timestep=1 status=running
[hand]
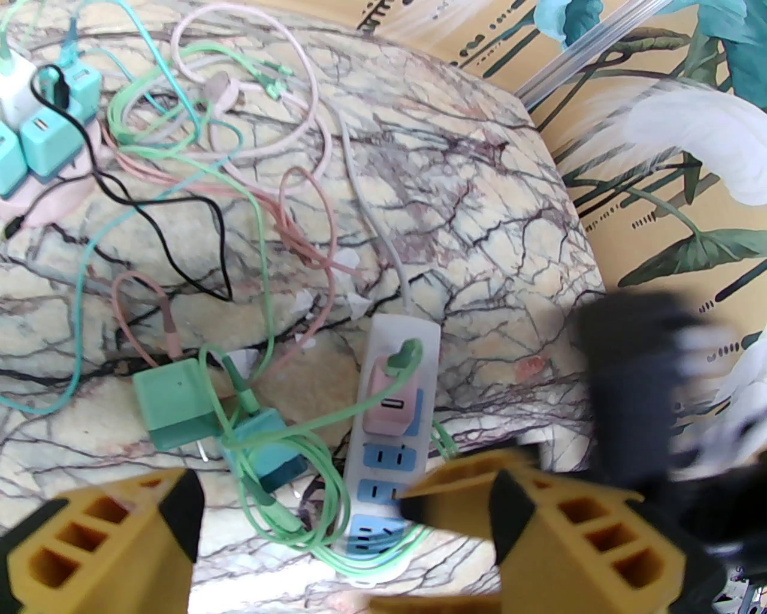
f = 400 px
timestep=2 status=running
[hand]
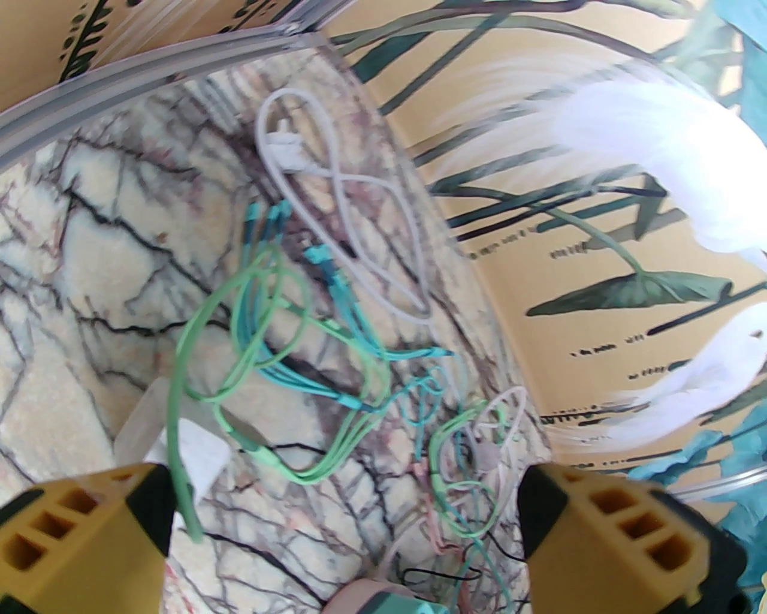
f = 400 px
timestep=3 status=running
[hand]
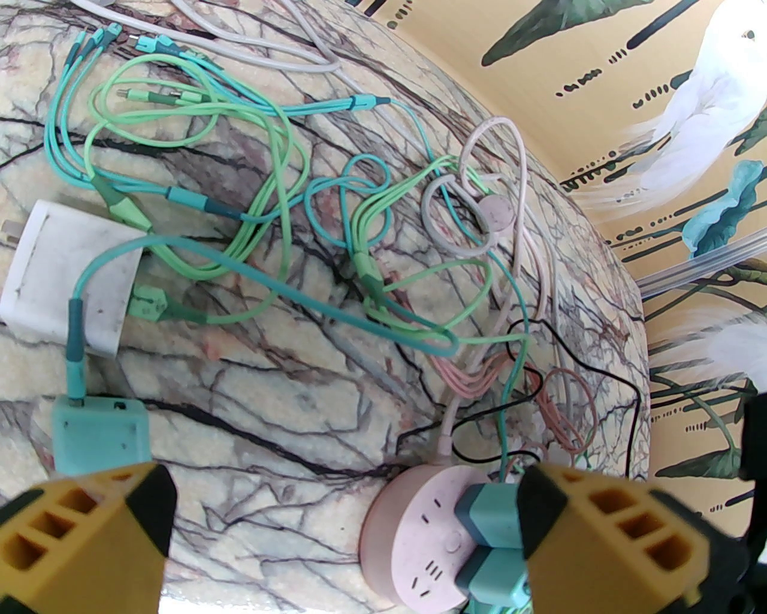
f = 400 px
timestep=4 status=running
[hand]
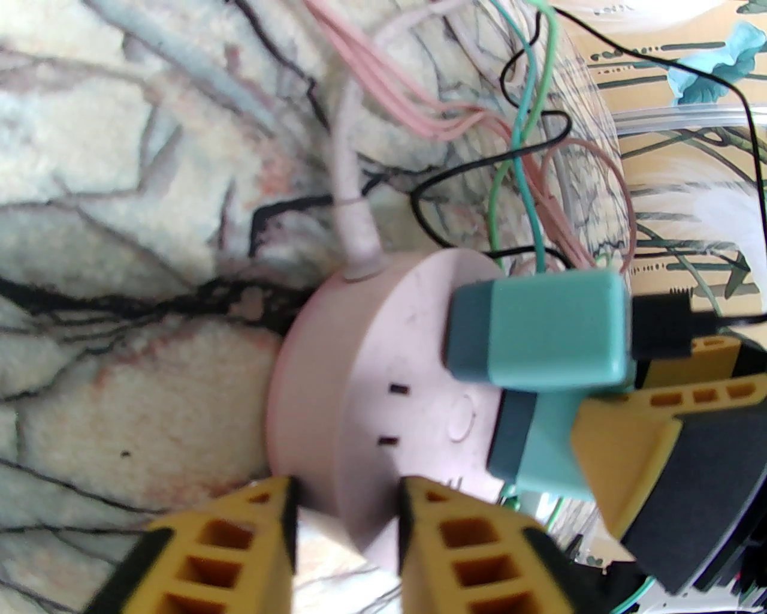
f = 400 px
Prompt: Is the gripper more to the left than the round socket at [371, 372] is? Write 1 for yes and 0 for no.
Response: 1

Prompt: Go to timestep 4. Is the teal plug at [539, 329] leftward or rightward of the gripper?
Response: right

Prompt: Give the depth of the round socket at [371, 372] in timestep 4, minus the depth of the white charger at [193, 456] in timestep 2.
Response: -2.4 in

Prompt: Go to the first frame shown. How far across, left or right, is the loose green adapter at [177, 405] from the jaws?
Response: left 3.3 in

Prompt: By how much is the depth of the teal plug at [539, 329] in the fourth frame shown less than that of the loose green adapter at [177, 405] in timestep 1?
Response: 4.6 in

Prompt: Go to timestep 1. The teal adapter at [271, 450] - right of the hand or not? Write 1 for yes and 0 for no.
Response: 0

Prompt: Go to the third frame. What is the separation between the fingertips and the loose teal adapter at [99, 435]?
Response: 3.5 in

